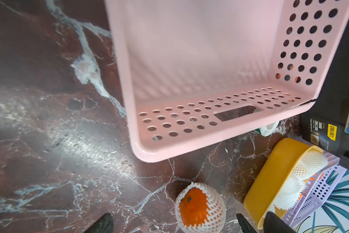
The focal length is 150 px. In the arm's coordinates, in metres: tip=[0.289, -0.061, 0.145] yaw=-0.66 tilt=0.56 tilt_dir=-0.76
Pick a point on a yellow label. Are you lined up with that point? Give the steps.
Yellow label: at (331, 134)
Going straight down, the gripper lands at: (133, 129)
Error right in the picture ≈ 0.406 m
Error up in the picture ≈ -0.086 m
Picture right, in the arm's axes = (cos(yaw), sin(yaw)) = (cos(-0.66), sin(-0.66)) = (0.790, -0.613)
Picture up, in the arm's axes = (-sin(yaw), cos(yaw)) = (0.613, 0.790)
Move = error right * picture right + error up * picture up = 0.406 * (0.790, -0.613) + (-0.086) * (0.613, 0.790) = (0.268, -0.317) m
Goal = tip + move = (0.289, -0.061) + (0.268, -0.317) = (0.557, -0.378) m
Length of the move = sqrt(0.268^2 + (-0.317)^2) = 0.415 m
Lined up (within 0.02 m)? 0.415 >= 0.02, so no
